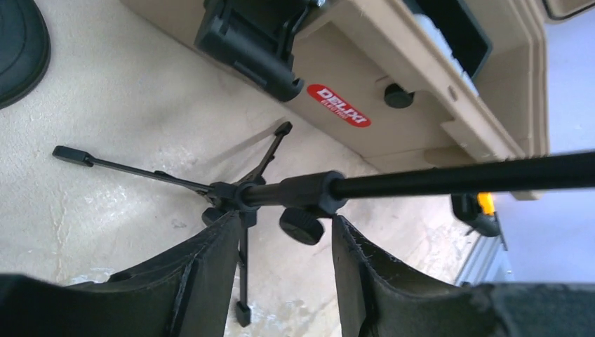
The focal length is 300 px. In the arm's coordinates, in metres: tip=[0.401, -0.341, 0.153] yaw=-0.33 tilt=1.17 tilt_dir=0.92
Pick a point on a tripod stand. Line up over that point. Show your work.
Tripod stand: pixel (313, 194)
Where the gripper would land: (285, 220)
Offset right in the image ~ 0.006 m
Offset up in the image ~ 0.011 m
Image right, in the arm's axes = (cos(yaw), sin(yaw)) = (cos(-0.33), sin(-0.33)) = (0.946, -0.324)
Image up, in the arm's axes = (-sin(yaw), cos(yaw)) = (0.324, 0.946)
Move = offset right * image right + offset up * image up = 0.006 * (0.946, -0.324) + 0.011 * (0.324, 0.946) = (0.009, 0.008) m
Target = tip + move = (0.401, -0.341) + (0.009, 0.008) = (0.410, -0.333) m
Length of the move = sqrt(0.009**2 + 0.008**2) = 0.012 m
Lined up to begin with (within 0.02 m)? 0.012 < 0.02, so yes
